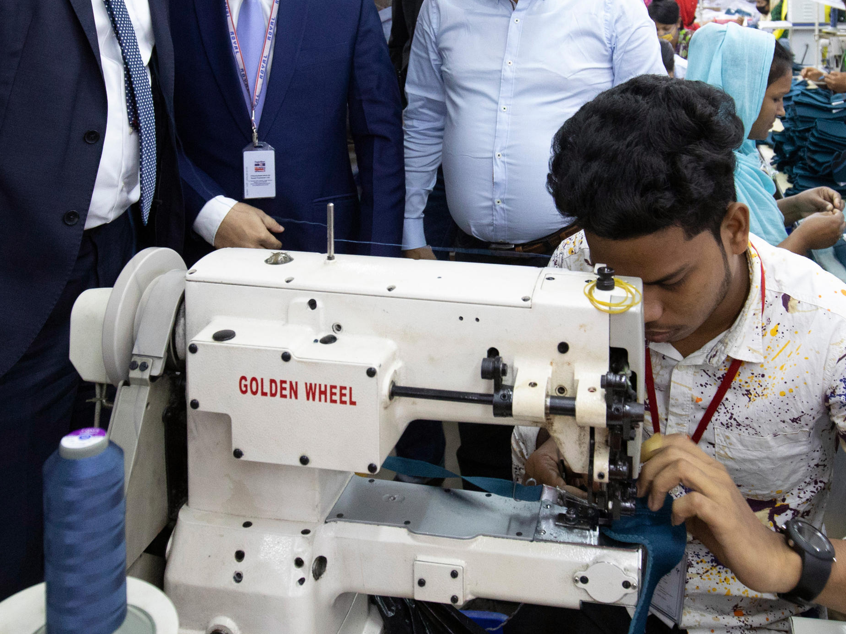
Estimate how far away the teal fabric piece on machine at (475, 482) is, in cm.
139.3
